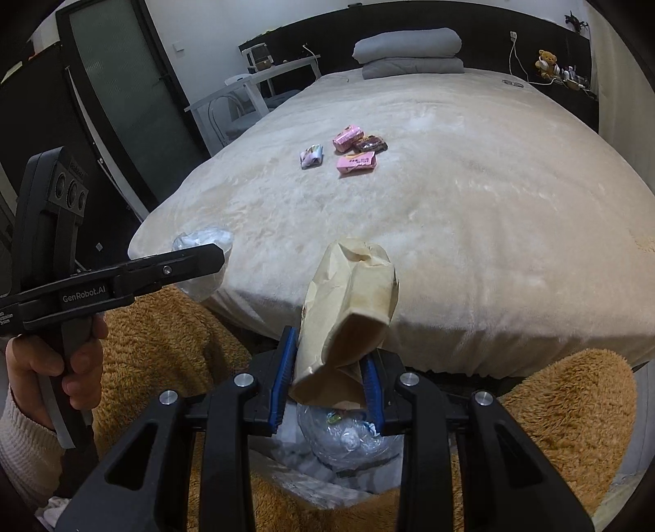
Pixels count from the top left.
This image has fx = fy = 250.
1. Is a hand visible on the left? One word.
Yes
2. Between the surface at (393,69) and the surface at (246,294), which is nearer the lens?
That would be the surface at (246,294).
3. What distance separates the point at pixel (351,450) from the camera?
About 19.6 inches from the camera.
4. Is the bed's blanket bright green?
No, the blanket on the bed is cream.
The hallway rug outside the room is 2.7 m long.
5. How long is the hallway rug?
The hallway rug is 2.7 m long.
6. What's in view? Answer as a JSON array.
["bed", "cream blanket", "folded grey bedding", "small wrapped packets", "paper bag", "clear plastic bag", "teddy bear", "white desk", "frosted glass door", "curtain", "hand", "black grippers"]
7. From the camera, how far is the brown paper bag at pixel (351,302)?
It's roughly 3.4 inches from the lens.
